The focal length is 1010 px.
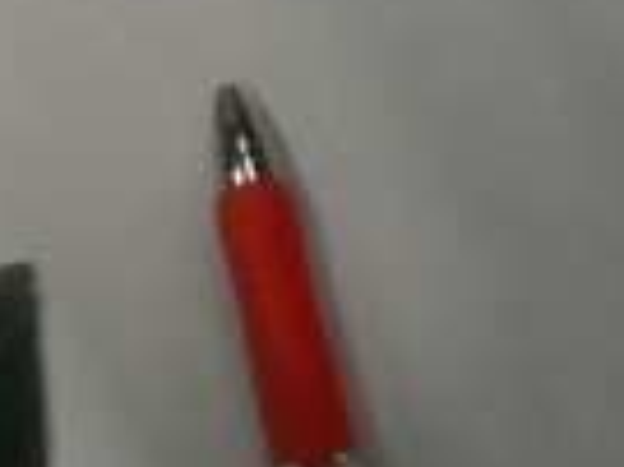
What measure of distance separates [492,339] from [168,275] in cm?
4.7

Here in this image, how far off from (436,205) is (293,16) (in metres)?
0.037

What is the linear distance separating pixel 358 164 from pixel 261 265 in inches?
0.92

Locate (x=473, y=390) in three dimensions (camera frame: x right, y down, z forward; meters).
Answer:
(0.023, 0.022, 0.140)

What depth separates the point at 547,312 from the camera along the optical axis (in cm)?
14.2

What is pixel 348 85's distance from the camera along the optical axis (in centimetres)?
15.1

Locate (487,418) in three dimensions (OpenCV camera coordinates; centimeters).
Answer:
(2.5, 2.6, 13.9)

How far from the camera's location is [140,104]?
0.499 ft

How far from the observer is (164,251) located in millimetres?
147

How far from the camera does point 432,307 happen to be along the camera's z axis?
14.3 cm

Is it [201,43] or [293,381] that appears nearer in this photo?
[293,381]

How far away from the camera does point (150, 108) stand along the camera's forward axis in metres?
0.152

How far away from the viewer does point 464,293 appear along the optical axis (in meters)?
0.144

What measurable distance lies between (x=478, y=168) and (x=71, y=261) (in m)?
0.061

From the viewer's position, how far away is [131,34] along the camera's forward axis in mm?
155

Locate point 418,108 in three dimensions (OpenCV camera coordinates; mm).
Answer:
(16, -19, 150)

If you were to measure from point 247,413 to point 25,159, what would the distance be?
5.0 centimetres

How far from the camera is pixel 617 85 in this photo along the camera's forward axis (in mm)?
150

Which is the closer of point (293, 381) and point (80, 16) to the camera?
point (293, 381)

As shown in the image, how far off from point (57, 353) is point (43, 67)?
0.043m
